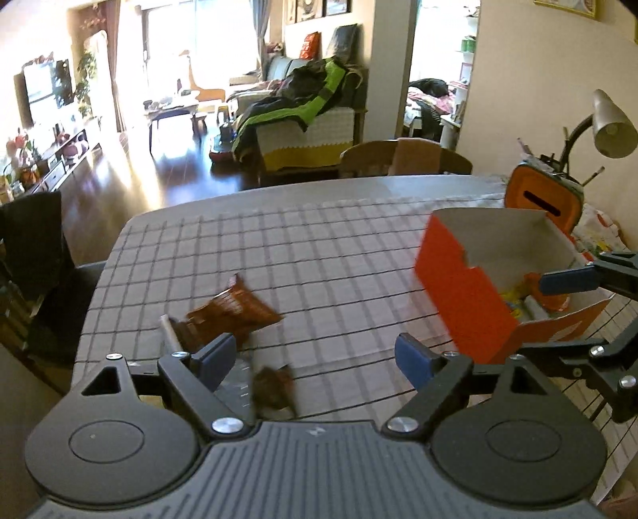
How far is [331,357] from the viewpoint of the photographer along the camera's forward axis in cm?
34.2

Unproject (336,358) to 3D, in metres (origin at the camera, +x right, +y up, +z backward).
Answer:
(0.023, -0.108, -0.341)

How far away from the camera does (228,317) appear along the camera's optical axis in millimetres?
319

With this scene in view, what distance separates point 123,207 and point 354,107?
2.019 m

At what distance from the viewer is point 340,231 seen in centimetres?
52.5

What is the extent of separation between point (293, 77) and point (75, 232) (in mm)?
2111

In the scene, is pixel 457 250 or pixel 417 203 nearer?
pixel 457 250

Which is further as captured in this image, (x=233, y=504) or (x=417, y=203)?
(x=417, y=203)

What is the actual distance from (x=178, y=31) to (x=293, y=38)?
1744 millimetres

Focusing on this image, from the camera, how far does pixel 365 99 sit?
76.64 inches

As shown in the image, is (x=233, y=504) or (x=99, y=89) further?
(x=99, y=89)

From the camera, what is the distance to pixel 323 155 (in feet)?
6.529

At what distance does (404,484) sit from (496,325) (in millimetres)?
293

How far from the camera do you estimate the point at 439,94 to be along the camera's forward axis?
10.038 feet

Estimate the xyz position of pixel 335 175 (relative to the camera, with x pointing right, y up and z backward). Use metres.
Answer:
(0.144, 0.676, -2.168)

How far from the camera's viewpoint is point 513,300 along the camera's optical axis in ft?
1.293

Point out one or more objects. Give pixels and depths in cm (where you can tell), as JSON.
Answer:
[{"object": "checked bench", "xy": [339, 280], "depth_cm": 43.7}, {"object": "smaller dark wrapper", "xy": [275, 389], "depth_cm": 28.0}, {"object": "reddish-brown crinkled packet", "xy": [235, 313], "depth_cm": 32.0}, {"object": "orange-fronted holder", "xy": [542, 200], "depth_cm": 50.6}, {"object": "desk lamp", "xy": [610, 124]}, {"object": "orange cardboard box", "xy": [463, 304], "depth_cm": 33.4}]

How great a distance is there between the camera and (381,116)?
2.078m
